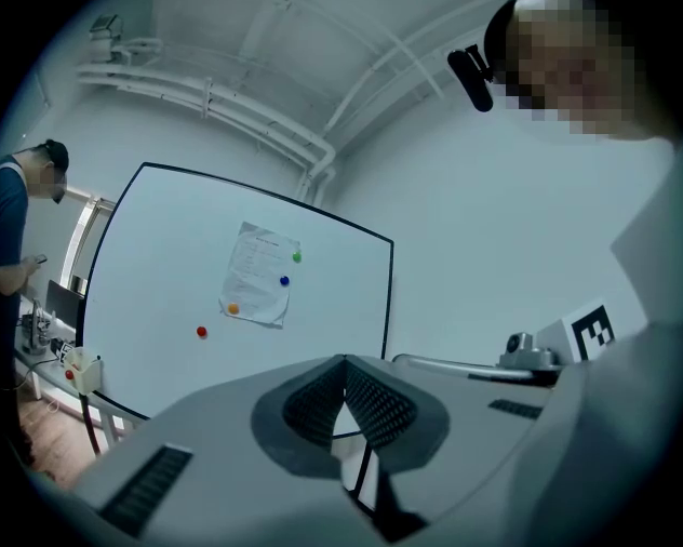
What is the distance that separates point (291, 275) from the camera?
21.14 inches

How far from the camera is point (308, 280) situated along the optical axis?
1.841 ft

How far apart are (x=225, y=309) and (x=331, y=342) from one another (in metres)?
0.364

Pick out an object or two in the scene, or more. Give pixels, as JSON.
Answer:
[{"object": "person", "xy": [14, 225]}]

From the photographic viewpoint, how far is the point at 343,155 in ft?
6.666

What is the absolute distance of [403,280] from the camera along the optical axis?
2.990ft

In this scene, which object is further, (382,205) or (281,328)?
(382,205)

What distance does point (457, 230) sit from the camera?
731 mm

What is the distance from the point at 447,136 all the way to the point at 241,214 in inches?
56.40

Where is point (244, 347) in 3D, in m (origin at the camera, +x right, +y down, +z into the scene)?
(-0.292, 0.224, 0.426)

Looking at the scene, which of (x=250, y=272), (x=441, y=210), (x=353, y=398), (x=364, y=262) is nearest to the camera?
(x=353, y=398)

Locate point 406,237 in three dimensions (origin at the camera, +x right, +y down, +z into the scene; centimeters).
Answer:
(41.4, -23.0, 98.0)

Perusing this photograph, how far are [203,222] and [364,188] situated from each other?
4.667 ft

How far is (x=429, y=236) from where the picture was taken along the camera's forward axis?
2.804 feet

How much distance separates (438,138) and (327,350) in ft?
5.159

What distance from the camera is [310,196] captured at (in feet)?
5.513

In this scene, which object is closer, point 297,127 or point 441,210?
point 441,210

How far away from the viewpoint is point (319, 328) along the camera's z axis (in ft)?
1.786
